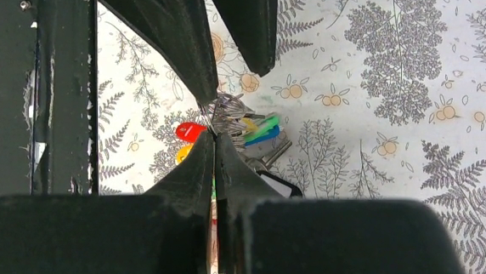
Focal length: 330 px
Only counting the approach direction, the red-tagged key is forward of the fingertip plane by 9.3 centimetres.
